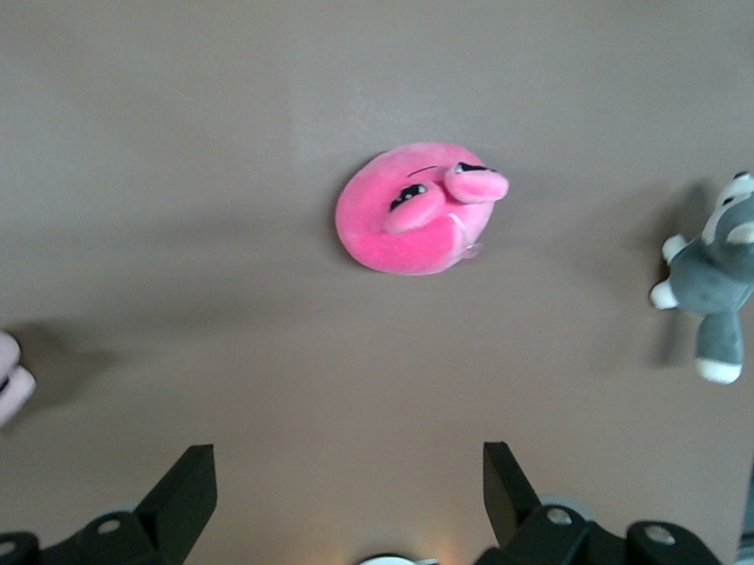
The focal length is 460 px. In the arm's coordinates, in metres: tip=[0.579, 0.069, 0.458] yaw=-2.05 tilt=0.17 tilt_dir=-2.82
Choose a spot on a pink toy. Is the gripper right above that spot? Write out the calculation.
Pink toy: at (415, 211)
Going straight down, the gripper lands at: (326, 250)
Gap right in the picture ≈ 0.083 m
Gap up in the picture ≈ 0.063 m
Picture right, in the arm's axes = (cos(yaw), sin(yaw)) = (cos(-2.05), sin(-2.05)) = (-0.461, -0.887)
Picture up, in the arm's axes = (-sin(yaw), cos(yaw)) = (0.887, -0.461)
Move = gap right × picture right + gap up × picture up = 0.083 × (-0.461, -0.887) + 0.063 × (0.887, -0.461) = (0.018, -0.103) m
New position = tip + move = (0.579, 0.069) + (0.018, -0.103) = (0.597, -0.034) m
Distance to move = √(0.018² + (-0.103)²) = 0.105 m
Lined up (within 0.02 m)? 0.105 ≥ 0.02, so no
